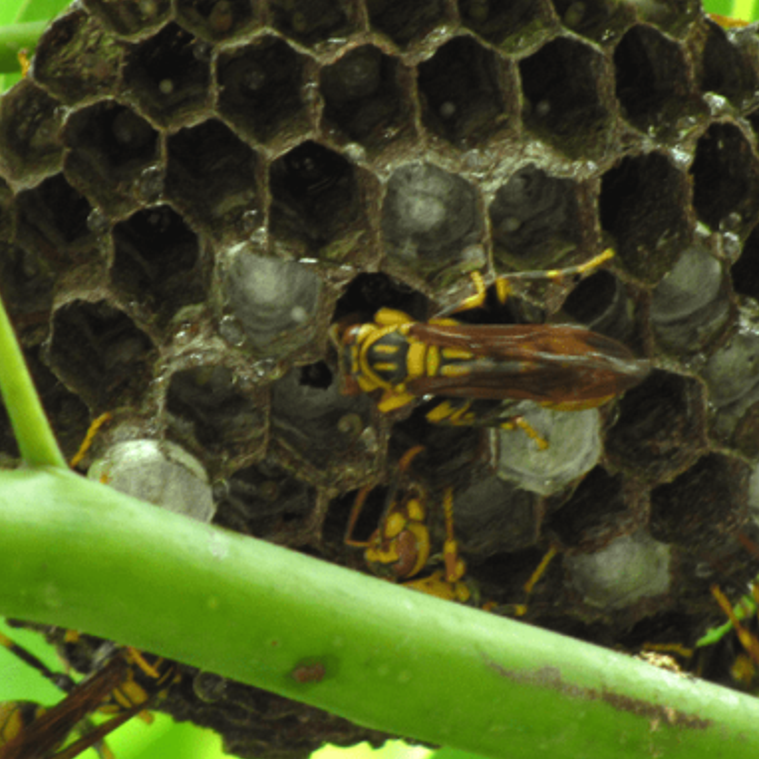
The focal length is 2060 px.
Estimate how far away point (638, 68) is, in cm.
11.5
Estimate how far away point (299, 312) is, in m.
0.110
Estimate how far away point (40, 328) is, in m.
0.115
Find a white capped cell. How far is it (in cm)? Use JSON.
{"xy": [157, 475], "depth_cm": 10.8}
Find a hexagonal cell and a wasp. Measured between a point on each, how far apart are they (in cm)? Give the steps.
Hexagonal cell: pixel (646, 213), depth ≈ 11.3 cm
Wasp: pixel (483, 358), depth ≈ 10.9 cm
Difference in the image plane ≈ 1.2 cm
Depth difference = 11.3 − 10.9 = 0.4 cm
Straight-line distance = √(difference in the image plane² + depth difference²) = √(1.2² + 0.4²) = 1.3 cm
